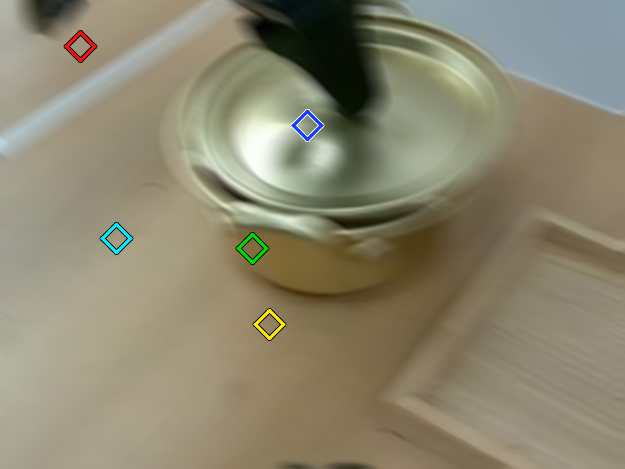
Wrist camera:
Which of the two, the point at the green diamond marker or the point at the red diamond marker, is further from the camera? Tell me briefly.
The point at the red diamond marker is the farther one.

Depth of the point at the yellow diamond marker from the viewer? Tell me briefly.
It's about 16.5 in away.

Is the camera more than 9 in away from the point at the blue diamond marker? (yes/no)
Yes

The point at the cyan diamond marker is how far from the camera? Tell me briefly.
Close to 18.4 in.

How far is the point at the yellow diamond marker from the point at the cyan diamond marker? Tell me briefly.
~4.3 in

